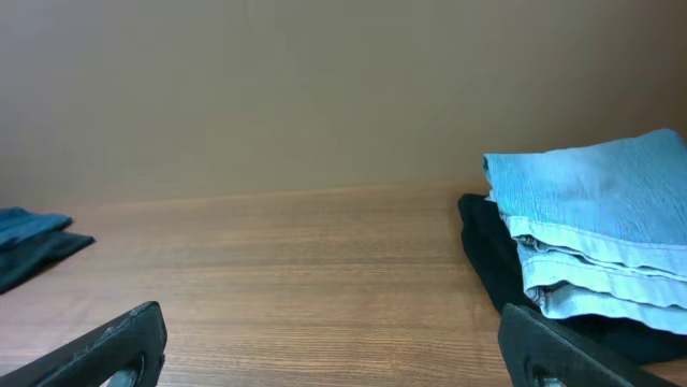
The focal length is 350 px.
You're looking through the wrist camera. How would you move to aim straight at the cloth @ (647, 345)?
right 22.9 cm, down 13.9 cm
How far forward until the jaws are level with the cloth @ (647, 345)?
11.7 cm
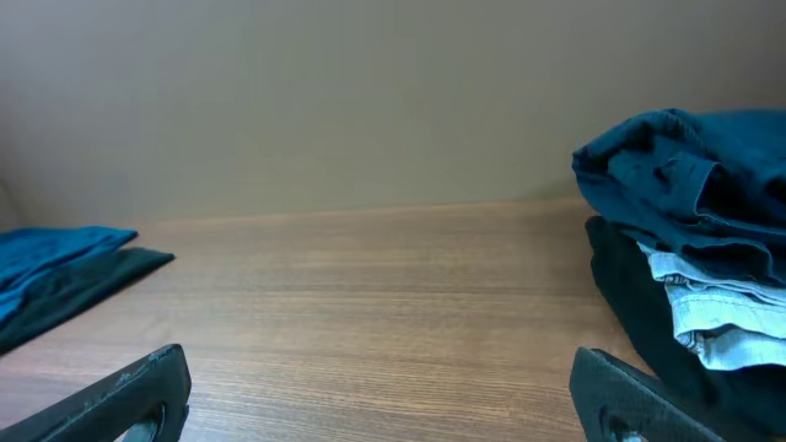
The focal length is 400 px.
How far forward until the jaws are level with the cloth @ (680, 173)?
21.0 cm
